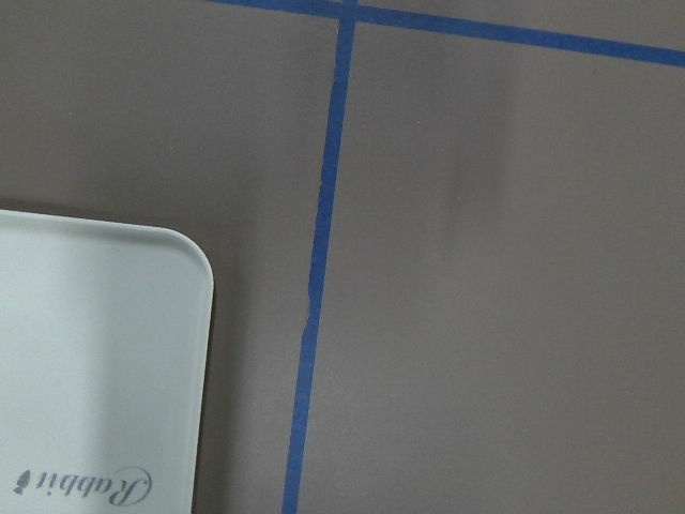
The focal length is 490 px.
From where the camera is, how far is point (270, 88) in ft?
1.035

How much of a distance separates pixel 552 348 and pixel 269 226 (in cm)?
20.9

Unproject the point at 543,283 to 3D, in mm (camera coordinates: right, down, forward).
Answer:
(135, 19, 333)

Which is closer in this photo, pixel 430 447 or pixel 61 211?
pixel 61 211

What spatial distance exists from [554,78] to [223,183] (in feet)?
0.743

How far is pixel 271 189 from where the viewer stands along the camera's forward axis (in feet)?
1.051

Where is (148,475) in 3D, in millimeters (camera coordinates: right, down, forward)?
(-129, 146, 327)

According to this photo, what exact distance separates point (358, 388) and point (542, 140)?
0.205 meters

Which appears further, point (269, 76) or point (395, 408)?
point (395, 408)

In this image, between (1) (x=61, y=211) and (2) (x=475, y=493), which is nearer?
(1) (x=61, y=211)

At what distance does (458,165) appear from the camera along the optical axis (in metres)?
0.324

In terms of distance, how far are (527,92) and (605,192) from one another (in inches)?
3.33

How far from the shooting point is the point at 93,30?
1.013 ft

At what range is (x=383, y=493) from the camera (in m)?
0.339

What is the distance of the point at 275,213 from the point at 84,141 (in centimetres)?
12.9

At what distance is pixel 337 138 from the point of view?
0.319 m

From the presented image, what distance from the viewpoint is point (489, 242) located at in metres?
0.329

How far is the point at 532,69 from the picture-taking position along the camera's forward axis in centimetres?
32.1

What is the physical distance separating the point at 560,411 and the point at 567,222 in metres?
0.130

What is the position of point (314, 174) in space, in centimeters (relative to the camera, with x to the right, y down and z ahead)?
(-1.9, -5.3, 32.1)

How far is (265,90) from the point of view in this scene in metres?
0.316
